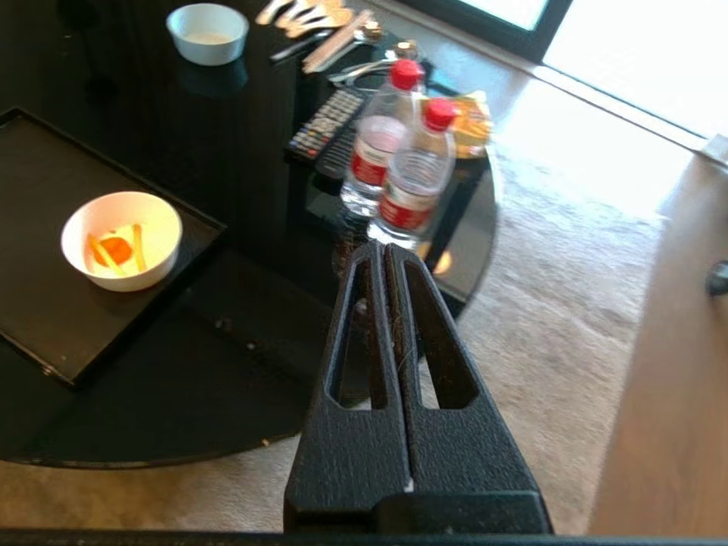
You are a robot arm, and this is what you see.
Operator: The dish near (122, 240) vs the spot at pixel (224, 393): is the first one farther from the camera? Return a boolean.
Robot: True
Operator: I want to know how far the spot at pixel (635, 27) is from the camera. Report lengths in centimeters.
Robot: 171.4
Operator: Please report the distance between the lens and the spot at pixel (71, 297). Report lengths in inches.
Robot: 20.2
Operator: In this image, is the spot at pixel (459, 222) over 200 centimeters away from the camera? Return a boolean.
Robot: False
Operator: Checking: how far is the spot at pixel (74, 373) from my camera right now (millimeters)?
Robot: 467
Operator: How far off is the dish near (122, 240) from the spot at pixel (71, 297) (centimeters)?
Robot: 8.6
